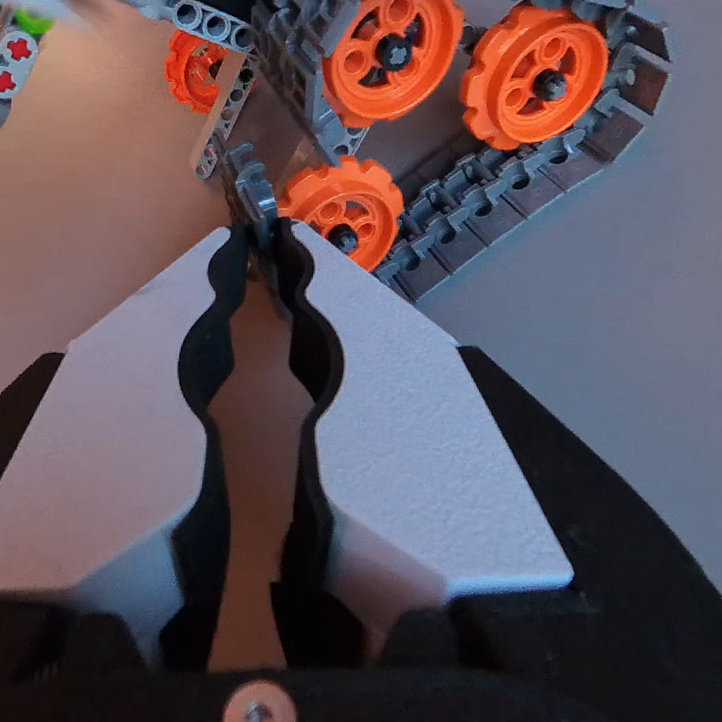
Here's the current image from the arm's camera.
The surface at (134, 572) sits 6.7 cm from the camera.
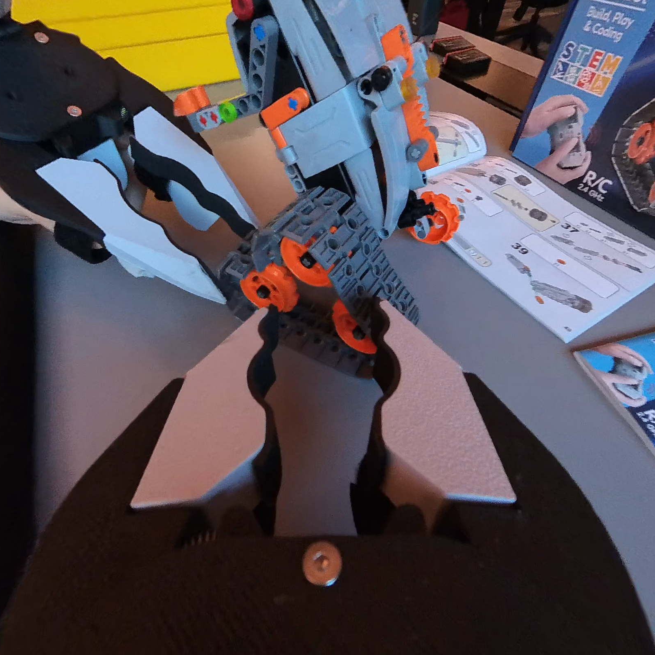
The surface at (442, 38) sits 51.7 cm from the camera.
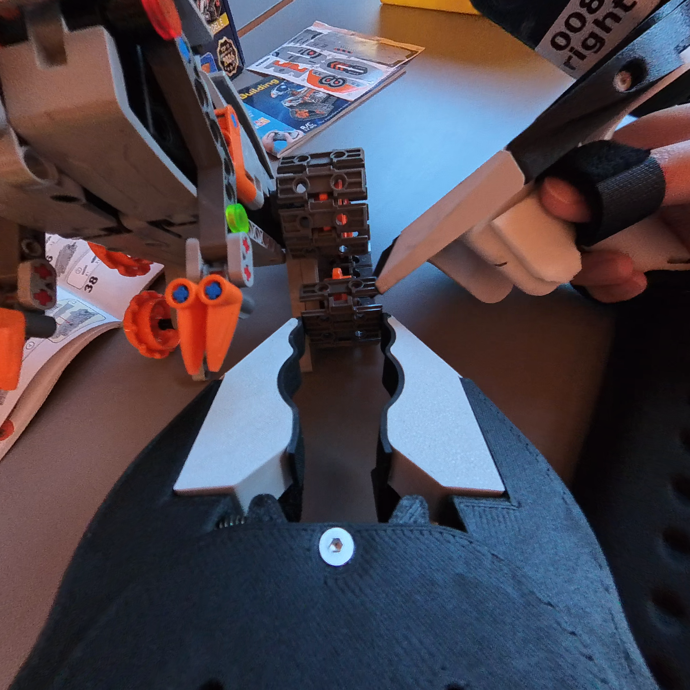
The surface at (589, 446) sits 13.9 cm from the camera.
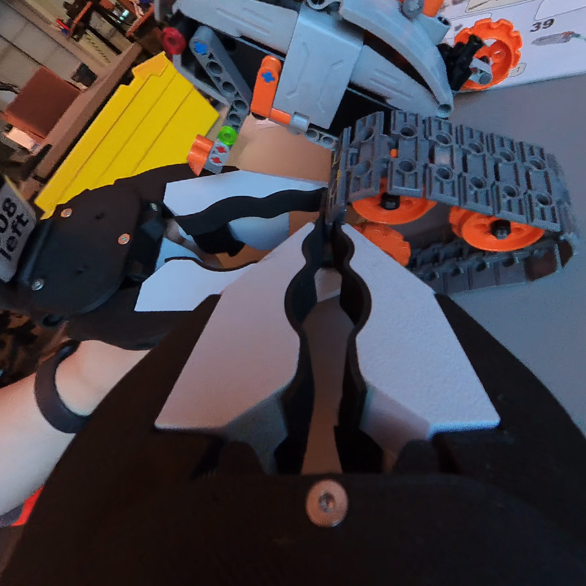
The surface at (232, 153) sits 42.4 cm from the camera.
